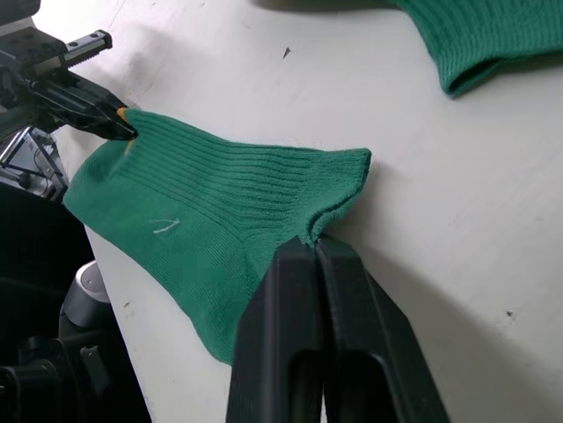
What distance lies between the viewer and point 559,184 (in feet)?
0.316

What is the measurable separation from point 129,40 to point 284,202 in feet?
0.784

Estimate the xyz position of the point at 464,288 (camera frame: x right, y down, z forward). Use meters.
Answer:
(0.054, 0.022, 0.099)

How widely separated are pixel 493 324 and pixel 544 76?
0.078 meters

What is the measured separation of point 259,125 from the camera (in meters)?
0.158

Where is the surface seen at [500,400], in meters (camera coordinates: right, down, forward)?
(0.056, 0.048, 0.086)

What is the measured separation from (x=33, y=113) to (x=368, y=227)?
24.4cm

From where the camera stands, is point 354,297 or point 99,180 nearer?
point 354,297

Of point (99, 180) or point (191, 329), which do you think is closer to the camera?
point (191, 329)

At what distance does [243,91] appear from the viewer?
176mm

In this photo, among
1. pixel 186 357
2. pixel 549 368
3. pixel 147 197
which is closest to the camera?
pixel 549 368

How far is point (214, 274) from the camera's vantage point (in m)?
0.141

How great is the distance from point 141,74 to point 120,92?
0.024 metres

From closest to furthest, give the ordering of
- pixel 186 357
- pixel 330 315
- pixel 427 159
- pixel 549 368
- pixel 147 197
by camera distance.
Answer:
pixel 330 315, pixel 549 368, pixel 427 159, pixel 186 357, pixel 147 197

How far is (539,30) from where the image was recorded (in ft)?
0.339

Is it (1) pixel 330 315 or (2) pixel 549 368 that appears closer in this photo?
(1) pixel 330 315

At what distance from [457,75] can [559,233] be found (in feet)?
0.195

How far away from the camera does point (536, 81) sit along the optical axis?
0.347ft

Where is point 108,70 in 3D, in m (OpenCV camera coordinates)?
(-0.142, -0.118, 0.281)

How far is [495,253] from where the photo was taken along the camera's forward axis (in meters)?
0.098

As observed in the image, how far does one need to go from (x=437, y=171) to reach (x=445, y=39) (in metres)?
0.050

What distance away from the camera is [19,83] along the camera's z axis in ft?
0.716

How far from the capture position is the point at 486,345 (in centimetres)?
9.2
